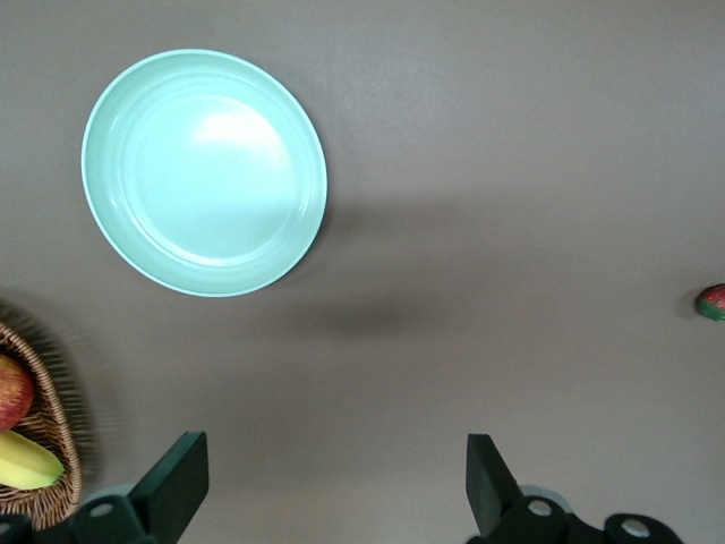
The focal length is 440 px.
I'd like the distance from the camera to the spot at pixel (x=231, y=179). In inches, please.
Approximately 14.6 in

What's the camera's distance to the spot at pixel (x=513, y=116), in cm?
Approximately 37.4 cm

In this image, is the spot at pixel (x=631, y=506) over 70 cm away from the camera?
Nope

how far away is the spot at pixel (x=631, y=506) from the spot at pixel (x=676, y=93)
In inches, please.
Approximately 17.0 in

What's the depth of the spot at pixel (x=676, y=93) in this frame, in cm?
Approximately 37.3 cm

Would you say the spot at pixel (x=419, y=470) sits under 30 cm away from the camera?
Nope

